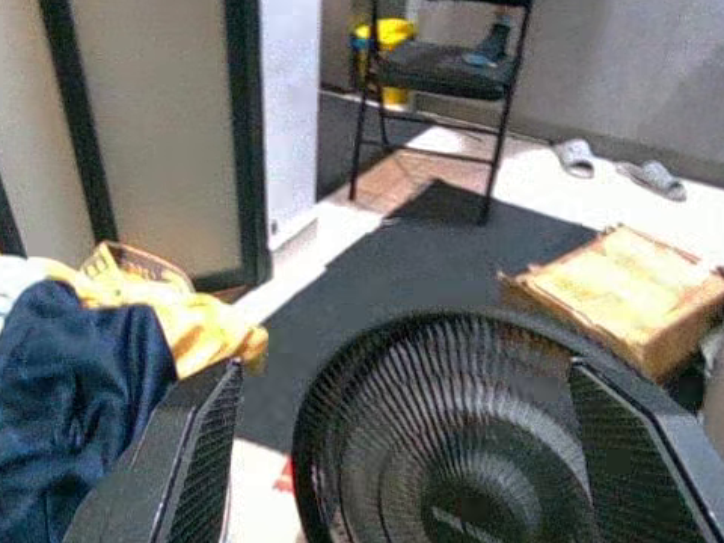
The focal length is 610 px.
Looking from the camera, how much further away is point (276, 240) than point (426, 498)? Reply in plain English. The gap is 94.0 cm.
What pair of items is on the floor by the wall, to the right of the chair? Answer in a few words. A pair of grey slippers
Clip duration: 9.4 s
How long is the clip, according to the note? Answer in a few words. 9.4 s
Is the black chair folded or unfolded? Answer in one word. Unfolded
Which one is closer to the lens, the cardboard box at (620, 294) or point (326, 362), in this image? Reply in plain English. Point (326, 362) is the nearer one.
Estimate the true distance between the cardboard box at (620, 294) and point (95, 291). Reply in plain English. Estimated: 93.8 cm.
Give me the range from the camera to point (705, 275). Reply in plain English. 114.6 cm.
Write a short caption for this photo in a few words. Black fan in a cluttered room
